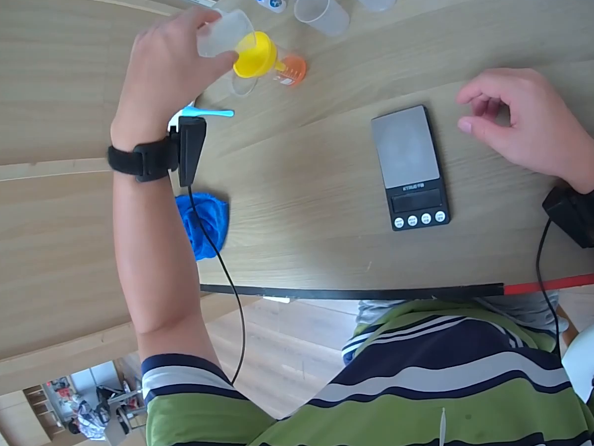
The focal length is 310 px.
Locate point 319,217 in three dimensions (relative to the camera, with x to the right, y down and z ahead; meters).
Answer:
(0.031, -0.008, 0.428)

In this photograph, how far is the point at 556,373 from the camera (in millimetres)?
197

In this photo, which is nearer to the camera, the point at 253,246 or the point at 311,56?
the point at 311,56

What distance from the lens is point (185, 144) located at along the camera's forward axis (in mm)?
276

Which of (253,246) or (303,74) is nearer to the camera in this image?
(303,74)

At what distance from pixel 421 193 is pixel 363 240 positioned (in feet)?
0.333

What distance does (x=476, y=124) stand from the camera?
9.39 inches

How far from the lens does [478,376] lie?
216mm

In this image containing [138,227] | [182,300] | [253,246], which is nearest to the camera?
[138,227]

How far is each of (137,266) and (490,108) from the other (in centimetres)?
40.3

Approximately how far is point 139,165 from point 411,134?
0.285 meters

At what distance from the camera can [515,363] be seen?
0.686 feet

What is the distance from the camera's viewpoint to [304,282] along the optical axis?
463mm

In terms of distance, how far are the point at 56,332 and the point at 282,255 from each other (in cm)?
58.0

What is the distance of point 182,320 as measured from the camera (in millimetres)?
310

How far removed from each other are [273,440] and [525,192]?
13.84 inches

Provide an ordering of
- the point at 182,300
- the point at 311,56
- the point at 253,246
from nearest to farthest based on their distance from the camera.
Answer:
1. the point at 182,300
2. the point at 311,56
3. the point at 253,246

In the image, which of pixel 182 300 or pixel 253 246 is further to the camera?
pixel 253 246

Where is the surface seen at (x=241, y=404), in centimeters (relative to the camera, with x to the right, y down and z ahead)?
(-6.1, 19.7, 28.6)

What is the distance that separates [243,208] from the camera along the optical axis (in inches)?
20.09

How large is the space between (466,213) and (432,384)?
188mm

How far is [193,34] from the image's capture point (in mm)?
241

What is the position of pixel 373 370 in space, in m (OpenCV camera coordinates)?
(0.083, 0.161, 0.297)
